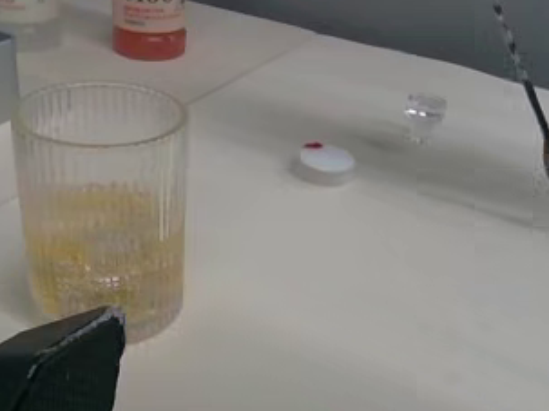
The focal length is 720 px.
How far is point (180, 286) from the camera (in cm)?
32.8
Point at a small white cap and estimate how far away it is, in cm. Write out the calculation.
Position in the image: (327, 165)
Opposite edges: (295, 157), (353, 173)
Size in the image = sqrt((353 - 295)^2 + (173 - 157)^2) = 60 px
Real size: about 3.8 cm
Depth = focal length * real size / size in the image = 720 * 3.8 / 60 = 45.6 cm
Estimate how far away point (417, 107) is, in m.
0.515
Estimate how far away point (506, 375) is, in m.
0.315
